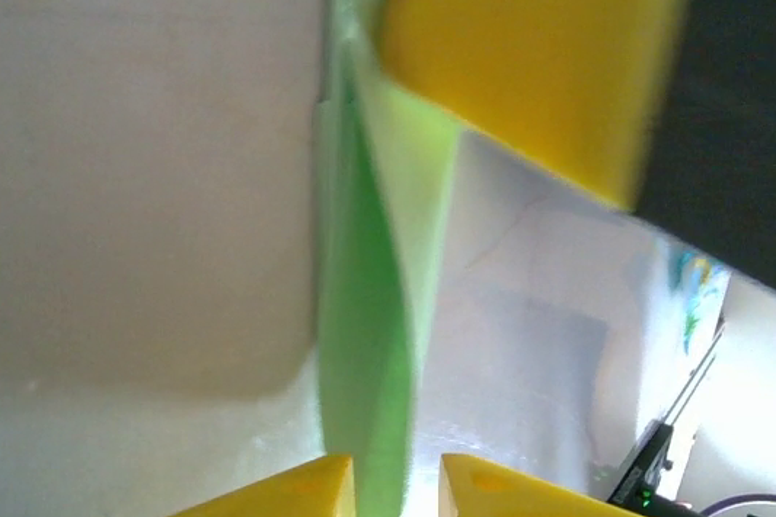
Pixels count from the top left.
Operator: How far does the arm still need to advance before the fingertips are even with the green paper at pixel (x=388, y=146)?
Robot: 34 mm
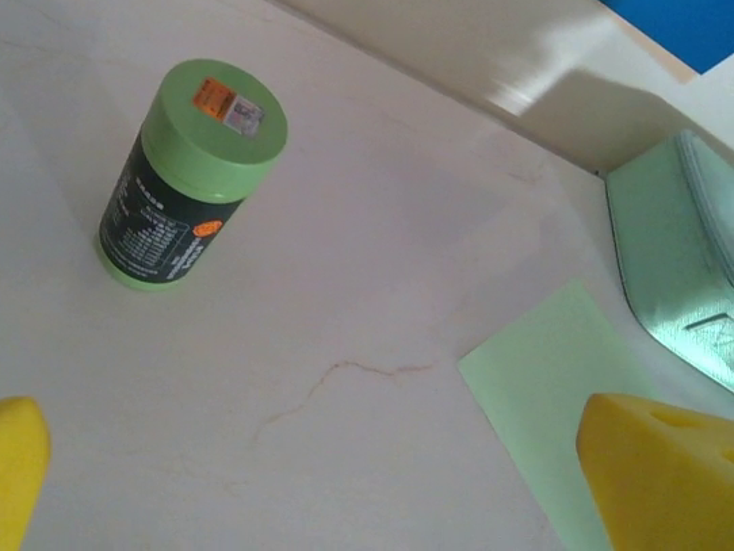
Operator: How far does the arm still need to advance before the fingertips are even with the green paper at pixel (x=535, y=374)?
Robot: 221 mm
